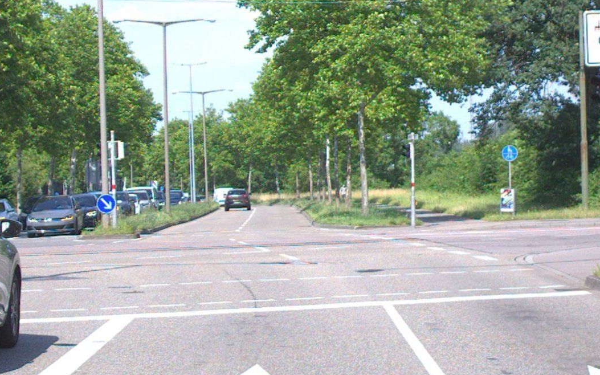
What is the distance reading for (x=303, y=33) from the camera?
259ft

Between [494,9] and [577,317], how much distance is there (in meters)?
56.3

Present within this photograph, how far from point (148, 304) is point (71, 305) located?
0.94 metres

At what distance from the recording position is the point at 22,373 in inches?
616

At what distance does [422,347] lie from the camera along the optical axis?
59.7 feet

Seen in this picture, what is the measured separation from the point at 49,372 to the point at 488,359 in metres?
3.94

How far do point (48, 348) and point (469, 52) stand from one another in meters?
59.7

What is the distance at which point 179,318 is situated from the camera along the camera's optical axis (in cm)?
2193

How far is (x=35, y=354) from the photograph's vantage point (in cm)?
1724

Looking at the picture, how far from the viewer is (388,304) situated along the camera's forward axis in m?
23.9

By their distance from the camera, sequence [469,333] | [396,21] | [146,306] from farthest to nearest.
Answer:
[396,21], [146,306], [469,333]

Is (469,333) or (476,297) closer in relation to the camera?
(469,333)

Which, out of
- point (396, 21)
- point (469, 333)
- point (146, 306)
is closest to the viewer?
point (469, 333)

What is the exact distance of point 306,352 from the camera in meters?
17.6

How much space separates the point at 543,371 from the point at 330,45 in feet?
209

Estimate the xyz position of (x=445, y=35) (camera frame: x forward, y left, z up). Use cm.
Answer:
(7804, -581, 605)

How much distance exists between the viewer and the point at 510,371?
1600 centimetres

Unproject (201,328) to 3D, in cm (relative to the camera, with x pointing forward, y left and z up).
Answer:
(2036, 103, -146)

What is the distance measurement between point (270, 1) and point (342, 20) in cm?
305

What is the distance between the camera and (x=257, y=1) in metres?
77.7

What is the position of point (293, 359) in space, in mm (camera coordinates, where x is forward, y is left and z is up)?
(17046, 53, -1490)

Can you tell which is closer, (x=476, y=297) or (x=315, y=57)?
(x=476, y=297)

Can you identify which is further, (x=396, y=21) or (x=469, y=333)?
(x=396, y=21)
